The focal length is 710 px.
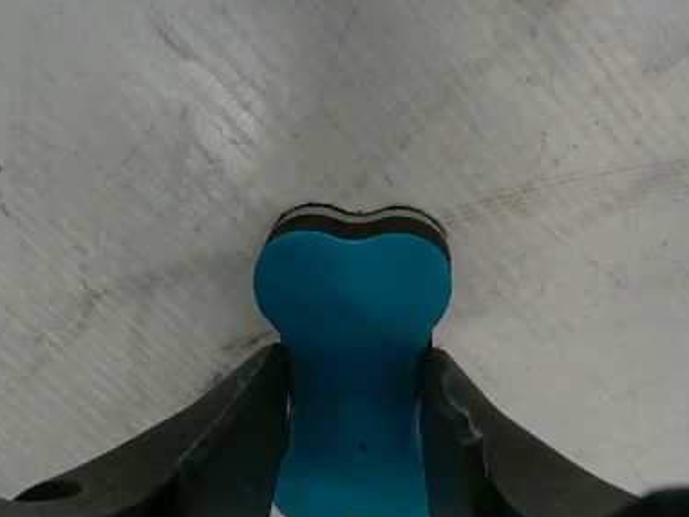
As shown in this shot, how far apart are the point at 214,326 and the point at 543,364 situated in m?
0.077

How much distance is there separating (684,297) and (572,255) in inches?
1.10

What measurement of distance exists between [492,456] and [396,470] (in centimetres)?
6.7

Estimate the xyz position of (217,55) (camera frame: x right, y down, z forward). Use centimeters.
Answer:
(-2.5, -4.0, 14.2)

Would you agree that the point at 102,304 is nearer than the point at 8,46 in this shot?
No

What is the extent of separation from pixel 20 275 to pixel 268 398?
0.075 metres

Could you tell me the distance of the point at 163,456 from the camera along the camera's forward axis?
0.290ft

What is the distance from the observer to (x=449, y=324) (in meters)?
0.161

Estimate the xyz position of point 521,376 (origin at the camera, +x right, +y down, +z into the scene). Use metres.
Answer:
(0.042, 0.028, 0.165)

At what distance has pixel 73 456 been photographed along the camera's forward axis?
184mm

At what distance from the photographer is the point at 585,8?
133 mm

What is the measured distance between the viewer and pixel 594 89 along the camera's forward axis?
0.455 feet

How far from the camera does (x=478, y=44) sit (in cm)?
13.7

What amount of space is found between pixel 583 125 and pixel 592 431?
76 millimetres

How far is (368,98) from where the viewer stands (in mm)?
143

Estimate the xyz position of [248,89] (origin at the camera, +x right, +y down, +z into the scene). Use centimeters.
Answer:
(-1.9, -3.4, 14.4)

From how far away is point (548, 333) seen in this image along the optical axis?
16.0 centimetres

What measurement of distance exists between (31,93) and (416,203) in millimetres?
82

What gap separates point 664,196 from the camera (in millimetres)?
146

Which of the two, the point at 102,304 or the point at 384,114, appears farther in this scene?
the point at 102,304

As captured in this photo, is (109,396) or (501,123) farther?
(109,396)
